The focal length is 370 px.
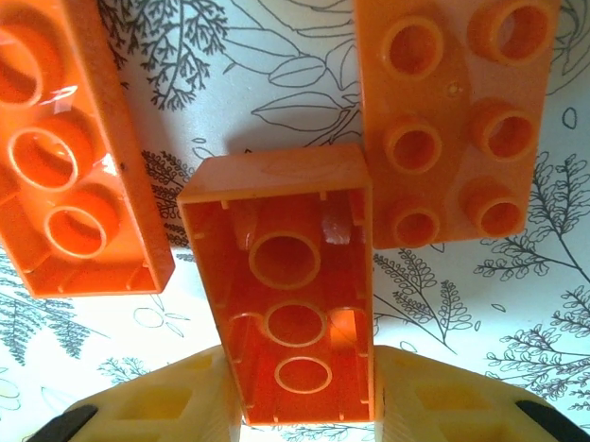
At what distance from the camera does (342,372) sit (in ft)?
0.306

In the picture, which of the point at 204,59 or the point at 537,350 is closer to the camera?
the point at 204,59

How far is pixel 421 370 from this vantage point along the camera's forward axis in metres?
0.074

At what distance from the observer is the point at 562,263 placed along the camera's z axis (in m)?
0.090

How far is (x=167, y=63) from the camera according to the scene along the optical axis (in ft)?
0.235

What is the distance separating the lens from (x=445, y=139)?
0.065m

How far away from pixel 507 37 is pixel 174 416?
0.293 feet

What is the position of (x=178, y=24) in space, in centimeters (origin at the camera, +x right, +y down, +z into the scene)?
(-2.2, -3.7, 6.8)

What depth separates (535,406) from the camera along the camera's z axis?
6.1 centimetres

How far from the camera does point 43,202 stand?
3.14 inches

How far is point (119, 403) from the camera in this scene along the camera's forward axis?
2.53 inches

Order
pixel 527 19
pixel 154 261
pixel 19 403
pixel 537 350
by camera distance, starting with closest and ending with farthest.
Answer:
pixel 527 19 → pixel 154 261 → pixel 537 350 → pixel 19 403

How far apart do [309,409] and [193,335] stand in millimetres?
40

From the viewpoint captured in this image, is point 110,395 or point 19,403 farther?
point 19,403

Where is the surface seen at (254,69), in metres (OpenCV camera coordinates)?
(-0.008, -0.029, 0.072)

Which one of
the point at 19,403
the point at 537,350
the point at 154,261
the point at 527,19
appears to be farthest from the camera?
the point at 19,403

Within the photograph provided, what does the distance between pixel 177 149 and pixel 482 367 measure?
0.350 feet

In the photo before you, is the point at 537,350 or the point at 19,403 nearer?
the point at 537,350

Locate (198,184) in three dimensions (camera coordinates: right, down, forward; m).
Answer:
(-0.017, -0.007, 0.067)

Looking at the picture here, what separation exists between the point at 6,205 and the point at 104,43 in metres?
0.040

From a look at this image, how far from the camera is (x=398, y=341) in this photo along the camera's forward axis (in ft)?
0.349

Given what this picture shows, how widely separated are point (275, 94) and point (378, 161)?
2.5 centimetres

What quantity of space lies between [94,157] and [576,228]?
4.26 inches
